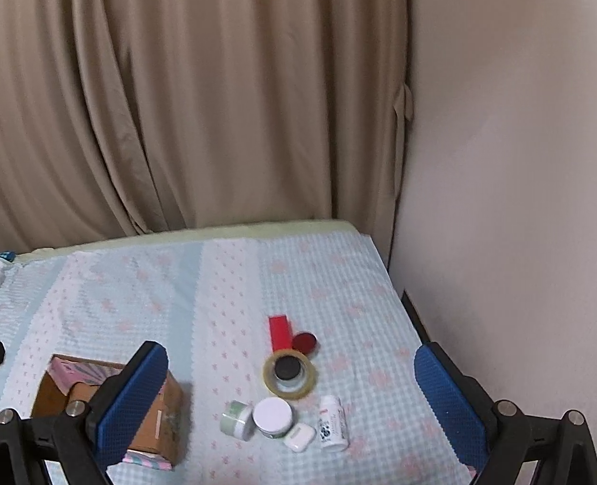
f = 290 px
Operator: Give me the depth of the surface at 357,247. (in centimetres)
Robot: The surface at 357,247 sits about 90.7 cm away.
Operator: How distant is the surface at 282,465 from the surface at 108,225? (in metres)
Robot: ~1.044 m
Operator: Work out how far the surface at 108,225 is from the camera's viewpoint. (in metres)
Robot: I'd say 0.986 m.
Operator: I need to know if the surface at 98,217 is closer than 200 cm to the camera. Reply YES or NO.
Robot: YES.
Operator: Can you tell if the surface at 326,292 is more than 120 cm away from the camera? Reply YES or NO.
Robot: NO.
